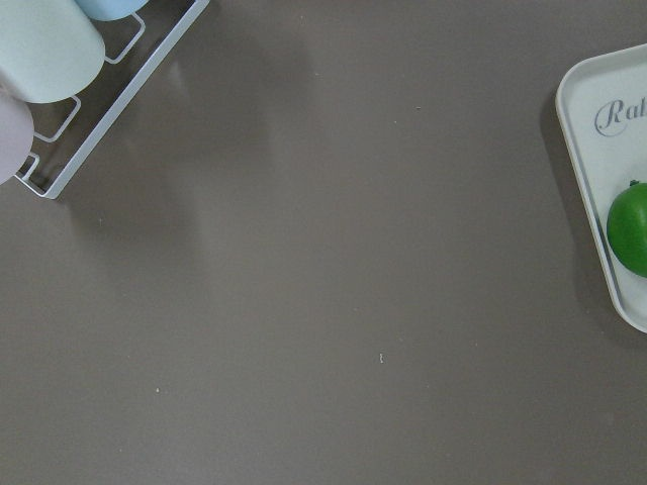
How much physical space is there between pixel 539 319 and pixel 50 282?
0.41m

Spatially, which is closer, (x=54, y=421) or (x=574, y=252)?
(x=574, y=252)

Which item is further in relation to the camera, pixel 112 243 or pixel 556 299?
pixel 112 243

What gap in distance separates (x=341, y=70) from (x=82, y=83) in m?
0.20

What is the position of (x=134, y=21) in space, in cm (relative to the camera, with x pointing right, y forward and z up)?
(-16.6, 41.1, 19.6)

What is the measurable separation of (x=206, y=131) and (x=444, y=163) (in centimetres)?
20.2

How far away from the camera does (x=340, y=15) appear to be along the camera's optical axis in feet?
1.31

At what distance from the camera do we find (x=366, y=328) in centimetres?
38.2

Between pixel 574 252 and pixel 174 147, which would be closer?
pixel 574 252

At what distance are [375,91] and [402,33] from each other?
54 mm

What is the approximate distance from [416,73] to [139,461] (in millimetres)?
397

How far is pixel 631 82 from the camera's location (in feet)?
1.23

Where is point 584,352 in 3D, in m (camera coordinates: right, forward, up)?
(0.203, 0.366, -0.083)

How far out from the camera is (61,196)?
0.41 metres

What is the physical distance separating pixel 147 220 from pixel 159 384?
0.455 ft

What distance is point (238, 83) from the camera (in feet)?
1.33

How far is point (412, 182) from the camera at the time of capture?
0.39 m

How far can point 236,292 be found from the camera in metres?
0.39

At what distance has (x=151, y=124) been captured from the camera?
16.09 inches

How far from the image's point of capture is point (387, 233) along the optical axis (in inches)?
15.16

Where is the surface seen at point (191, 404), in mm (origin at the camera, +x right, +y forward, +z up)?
(-110, 390, -132)
